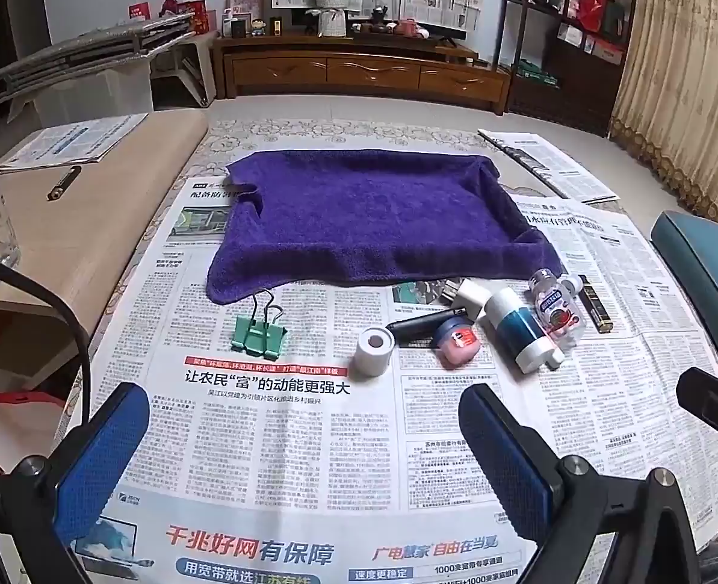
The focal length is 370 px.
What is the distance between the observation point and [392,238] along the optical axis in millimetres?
411

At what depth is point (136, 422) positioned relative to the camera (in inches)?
3.52

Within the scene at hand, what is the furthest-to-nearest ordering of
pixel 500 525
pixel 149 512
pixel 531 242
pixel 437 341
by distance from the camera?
pixel 531 242, pixel 437 341, pixel 500 525, pixel 149 512

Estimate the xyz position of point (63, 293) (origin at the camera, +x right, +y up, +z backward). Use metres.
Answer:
(-0.268, -0.003, -0.259)

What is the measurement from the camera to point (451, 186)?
1.667 ft

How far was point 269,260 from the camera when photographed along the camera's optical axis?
1.105 feet

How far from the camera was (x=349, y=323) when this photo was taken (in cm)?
32.6

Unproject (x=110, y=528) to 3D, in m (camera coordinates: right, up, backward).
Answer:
(-0.163, -0.168, -0.173)

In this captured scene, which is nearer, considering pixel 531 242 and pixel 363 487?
pixel 363 487

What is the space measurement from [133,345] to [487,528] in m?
0.32

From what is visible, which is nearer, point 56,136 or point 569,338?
point 569,338

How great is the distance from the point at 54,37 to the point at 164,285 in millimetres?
3095

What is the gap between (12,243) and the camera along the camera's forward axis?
256mm

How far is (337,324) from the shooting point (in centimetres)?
32.4

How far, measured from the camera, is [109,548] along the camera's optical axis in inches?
6.41

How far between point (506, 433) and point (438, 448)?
189 mm

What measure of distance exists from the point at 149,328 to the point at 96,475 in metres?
0.26

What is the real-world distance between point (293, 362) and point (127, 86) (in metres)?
1.52

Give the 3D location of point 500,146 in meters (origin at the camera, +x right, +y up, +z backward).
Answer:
(0.286, 0.280, -0.651)

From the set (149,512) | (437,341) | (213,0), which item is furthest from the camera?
(213,0)

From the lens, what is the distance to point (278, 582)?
0.18m

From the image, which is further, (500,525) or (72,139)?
(72,139)

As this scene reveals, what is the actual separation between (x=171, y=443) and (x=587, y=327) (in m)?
0.42
